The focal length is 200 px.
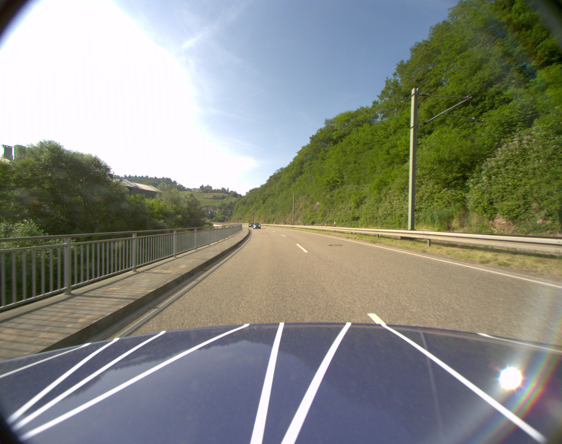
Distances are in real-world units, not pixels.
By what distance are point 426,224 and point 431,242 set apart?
12.1m

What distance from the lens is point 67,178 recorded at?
2305cm

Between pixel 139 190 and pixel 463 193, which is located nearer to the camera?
pixel 463 193

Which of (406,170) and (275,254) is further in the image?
(406,170)

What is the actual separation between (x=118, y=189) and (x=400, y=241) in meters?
31.9

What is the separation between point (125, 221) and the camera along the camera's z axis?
85.0 feet

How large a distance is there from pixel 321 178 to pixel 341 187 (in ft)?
32.6

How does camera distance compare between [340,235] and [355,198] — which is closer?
[340,235]

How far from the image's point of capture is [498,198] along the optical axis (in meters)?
12.7

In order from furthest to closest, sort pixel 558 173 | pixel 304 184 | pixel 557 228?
pixel 304 184 → pixel 558 173 → pixel 557 228

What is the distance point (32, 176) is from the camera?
68.4 feet

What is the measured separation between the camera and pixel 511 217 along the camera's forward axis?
11.7 m

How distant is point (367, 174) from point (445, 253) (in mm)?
32036

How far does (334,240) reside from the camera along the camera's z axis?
50.5 feet

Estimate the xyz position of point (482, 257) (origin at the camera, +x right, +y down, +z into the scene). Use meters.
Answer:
(5.98, 1.06, 5.79)

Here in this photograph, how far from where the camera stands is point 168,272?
6.56 metres

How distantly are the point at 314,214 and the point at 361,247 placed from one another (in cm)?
4030

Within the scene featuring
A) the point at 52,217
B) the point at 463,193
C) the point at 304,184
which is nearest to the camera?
the point at 463,193

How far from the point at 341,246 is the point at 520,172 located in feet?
39.1

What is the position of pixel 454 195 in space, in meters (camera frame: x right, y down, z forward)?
(14.61, -2.17, 16.48)

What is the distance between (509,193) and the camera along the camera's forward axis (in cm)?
1227

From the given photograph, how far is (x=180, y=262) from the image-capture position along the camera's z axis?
7.99m

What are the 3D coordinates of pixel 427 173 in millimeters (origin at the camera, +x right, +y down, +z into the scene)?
(14397, -4720, 19360)
